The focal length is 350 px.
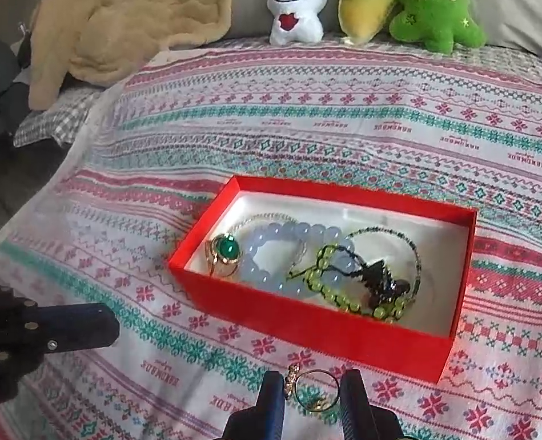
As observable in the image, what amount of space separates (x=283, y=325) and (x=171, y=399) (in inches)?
3.70

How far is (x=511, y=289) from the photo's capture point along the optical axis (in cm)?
19.5

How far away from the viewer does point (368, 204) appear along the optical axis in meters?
0.226

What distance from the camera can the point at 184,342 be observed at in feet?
0.766

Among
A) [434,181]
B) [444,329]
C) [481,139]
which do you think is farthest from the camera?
[481,139]

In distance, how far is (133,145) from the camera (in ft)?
1.545

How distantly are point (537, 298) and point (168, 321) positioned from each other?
0.268 meters

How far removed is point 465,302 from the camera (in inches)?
7.97

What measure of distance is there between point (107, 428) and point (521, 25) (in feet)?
2.740

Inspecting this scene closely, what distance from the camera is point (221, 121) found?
0.466 metres

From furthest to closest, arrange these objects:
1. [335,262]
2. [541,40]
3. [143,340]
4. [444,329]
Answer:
[541,40] > [143,340] > [335,262] > [444,329]

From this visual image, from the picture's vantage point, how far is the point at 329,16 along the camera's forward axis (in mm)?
605

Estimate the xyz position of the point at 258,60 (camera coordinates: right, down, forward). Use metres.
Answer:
(-0.025, -0.248, 0.506)

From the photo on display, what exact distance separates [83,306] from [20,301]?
3.9 centimetres

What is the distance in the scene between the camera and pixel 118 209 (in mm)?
364

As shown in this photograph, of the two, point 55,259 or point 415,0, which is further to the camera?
point 415,0

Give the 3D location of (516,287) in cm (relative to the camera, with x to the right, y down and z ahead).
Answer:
(16.5, 3.9, 19.4)

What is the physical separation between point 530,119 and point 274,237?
1.013ft

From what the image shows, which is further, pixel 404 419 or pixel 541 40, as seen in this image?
pixel 541 40

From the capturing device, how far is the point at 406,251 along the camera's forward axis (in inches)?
7.82

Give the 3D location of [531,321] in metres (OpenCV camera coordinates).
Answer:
(0.166, 0.058, 0.173)

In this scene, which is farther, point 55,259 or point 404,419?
point 55,259

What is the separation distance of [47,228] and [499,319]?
0.482m
